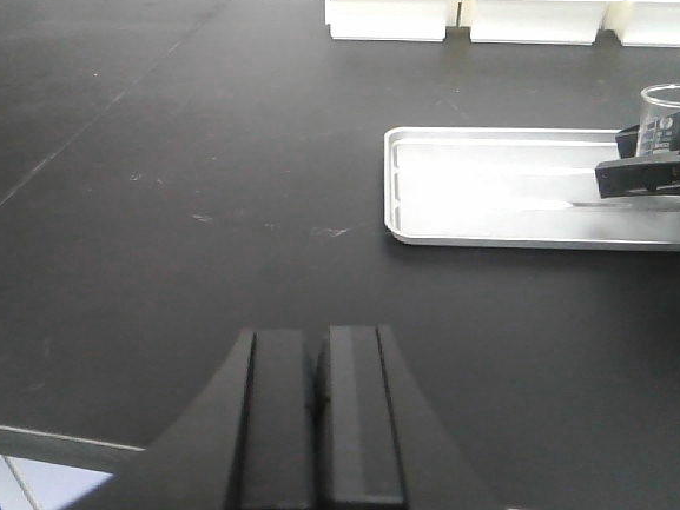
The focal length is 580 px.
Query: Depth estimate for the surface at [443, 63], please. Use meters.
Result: 0.649 m
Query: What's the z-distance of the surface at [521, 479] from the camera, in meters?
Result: 0.264 m
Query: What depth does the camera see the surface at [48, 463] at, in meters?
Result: 0.294 m
